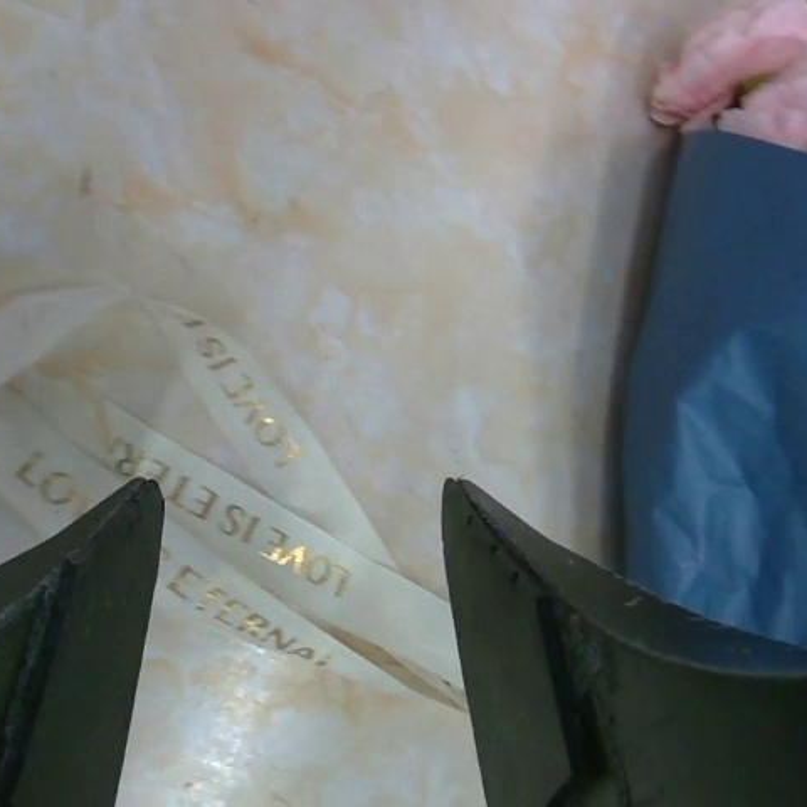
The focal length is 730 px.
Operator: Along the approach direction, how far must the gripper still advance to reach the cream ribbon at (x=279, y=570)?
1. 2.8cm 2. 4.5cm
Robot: 1
